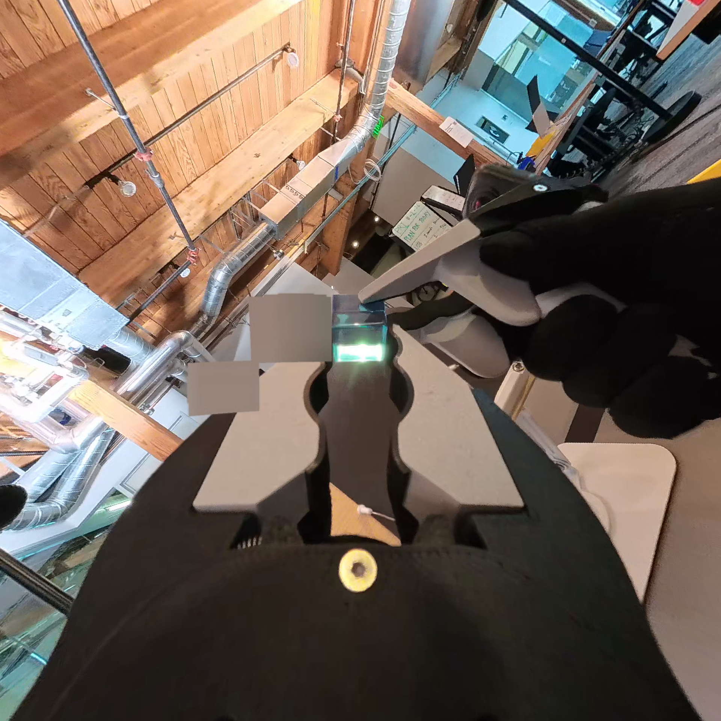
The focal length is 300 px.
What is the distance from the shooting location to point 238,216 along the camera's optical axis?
12.757ft

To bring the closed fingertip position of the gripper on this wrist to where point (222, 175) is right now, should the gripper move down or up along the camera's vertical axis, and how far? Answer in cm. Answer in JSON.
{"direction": "up", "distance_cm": 191.9}

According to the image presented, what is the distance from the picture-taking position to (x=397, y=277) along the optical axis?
138 mm

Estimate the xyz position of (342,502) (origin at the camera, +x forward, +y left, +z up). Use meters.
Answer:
(0.356, 0.021, -0.167)

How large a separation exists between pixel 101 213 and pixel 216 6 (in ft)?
5.685

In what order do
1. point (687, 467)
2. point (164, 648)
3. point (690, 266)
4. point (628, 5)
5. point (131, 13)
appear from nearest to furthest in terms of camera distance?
1. point (164, 648)
2. point (690, 266)
3. point (687, 467)
4. point (131, 13)
5. point (628, 5)

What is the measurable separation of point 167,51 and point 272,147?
5.117 ft

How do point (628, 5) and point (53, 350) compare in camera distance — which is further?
point (628, 5)

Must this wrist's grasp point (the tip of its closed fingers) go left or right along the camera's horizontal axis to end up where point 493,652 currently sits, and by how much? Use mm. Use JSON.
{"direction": "right", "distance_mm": 18}

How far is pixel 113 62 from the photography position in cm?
180.3

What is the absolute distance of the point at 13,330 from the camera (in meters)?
1.823

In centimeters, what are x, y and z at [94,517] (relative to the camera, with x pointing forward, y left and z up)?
(360.3, 317.3, -186.7)

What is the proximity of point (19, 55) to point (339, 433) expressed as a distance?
280.0 centimetres

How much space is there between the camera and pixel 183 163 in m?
2.875

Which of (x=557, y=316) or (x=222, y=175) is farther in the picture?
(x=222, y=175)

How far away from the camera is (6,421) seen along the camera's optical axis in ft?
8.630

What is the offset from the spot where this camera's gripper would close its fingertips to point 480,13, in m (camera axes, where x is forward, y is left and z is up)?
(2.440, -1.028, 2.956)

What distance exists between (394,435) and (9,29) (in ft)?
9.524

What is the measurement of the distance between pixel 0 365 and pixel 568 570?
3.031 metres

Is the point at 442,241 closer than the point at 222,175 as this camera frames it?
Yes

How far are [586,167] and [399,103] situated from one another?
7.916 ft

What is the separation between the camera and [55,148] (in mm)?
1693

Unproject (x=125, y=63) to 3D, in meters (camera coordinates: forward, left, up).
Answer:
(1.820, 1.416, 1.786)

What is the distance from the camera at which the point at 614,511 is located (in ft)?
1.074

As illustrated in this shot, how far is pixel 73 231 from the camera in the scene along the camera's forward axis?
7.908 feet

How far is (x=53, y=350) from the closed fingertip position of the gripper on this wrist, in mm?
2957

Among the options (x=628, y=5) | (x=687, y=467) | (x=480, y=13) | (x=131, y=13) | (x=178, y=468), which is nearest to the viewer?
(x=178, y=468)
